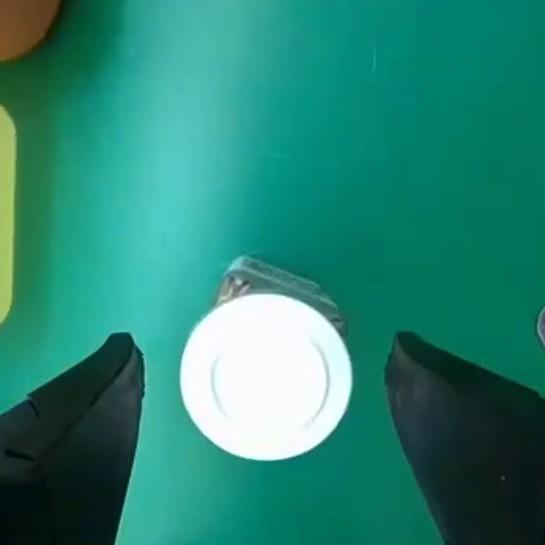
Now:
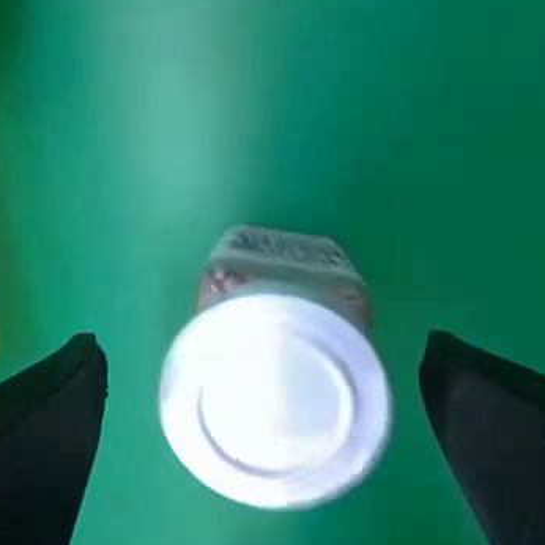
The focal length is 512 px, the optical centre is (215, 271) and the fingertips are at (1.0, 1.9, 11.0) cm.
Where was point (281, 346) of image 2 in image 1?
[286, 339]
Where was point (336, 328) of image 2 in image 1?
[324, 333]
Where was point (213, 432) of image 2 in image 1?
[219, 394]
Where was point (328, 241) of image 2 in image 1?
[314, 284]
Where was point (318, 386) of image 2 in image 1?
[309, 369]
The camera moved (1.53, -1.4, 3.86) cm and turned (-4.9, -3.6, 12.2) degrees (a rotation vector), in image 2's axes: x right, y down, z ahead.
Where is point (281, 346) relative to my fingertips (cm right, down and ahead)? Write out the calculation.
In image 1: (286, 339)
Lens distortion: small
Without the rotation = (286, 339) rotated by (4.9, 3.6, -12.2) degrees = (327, 276)
Disparity in y = 276 - 346 = -70 px
Pixels from centre = 276 - 271 = 5 px
Depth = (focal length * move down - pixels from centre * move ahead) / disparity = (512 * (-1.4) - 5 * 3.86) / (-70) = (-716.8 - 19.3) / (-70) = -736.1 / (-70) = 10.5 cm
Right of the camera = (x - centre x) * depth / focal length = (281 - 215) * 10.5 / 512 = 1.4 cm
Down from the camera = (y - centre y) * depth / focal length = (346 - 271) * 10.5 / 512 = 1.5 cm
Offset = (right, down, depth) - fingertips = (1.4, 1.5, 10.5) - (1.0, 1.9, 11.0) = (0.4, -0.4, -0.5) cm
Is that point where the fingertips would close? yes
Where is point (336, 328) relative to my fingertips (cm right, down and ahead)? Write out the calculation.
In image 1: (324, 333)
Lens distortion: small
Without the rotation = (324, 333) rotated by (4.9, 3.6, -12.2) degrees = (363, 262)
Disparity in y = 262 - 328 = -66 px
Pixels from centre = 262 - 271 = -9 px
Depth = (focal length * move down - pixels from centre * move ahead) / disparity = (512 * (-1.4) - (-9) * 3.86) / (-66) = (-716.8 - (-34.74)) / (-66) = -682.06 / (-66) = 10.3 cm
Right of the camera = (x - centre x) * depth / focal length = (336 - 215) * 10.3 / 512 = 2.4 cm
Down from the camera = (y - centre y) * depth / focal length = (328 - 271) * 10.3 / 512 = 1.1 cm
Offset = (right, down, depth) - fingertips = (2.4, 1.1, 10.3) - (1.0, 1.9, 11.0) = (1.4, -0.8, -0.7) cm
Is that point where the fingertips would close? yes
